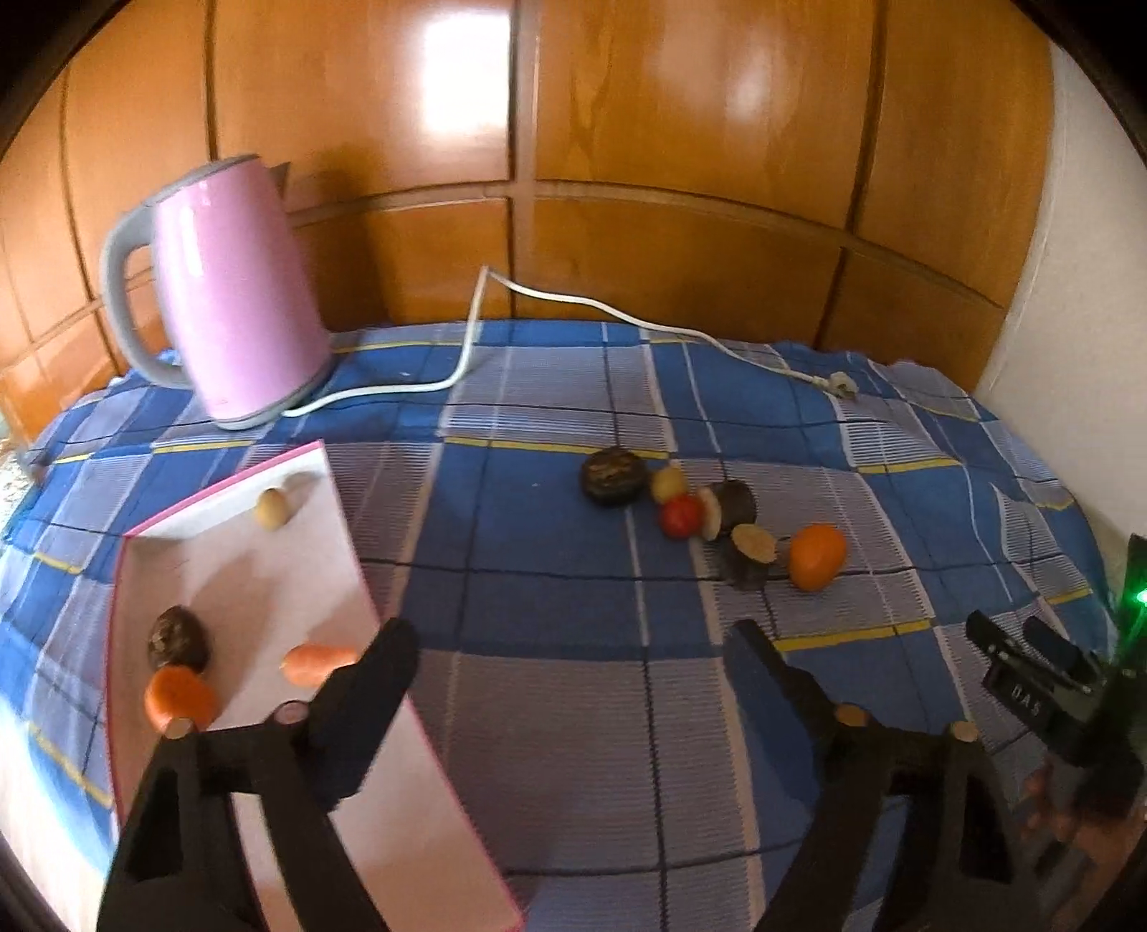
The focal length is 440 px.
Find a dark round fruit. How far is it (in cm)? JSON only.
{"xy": [615, 474], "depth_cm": 27.0}
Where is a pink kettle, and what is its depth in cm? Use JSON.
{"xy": [236, 299], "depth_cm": 24.9}
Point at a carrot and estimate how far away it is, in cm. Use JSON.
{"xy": [308, 664], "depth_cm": 16.4}
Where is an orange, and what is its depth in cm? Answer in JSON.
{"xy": [818, 551], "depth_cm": 22.2}
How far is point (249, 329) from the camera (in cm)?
27.1
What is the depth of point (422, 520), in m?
0.257
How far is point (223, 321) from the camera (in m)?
0.252
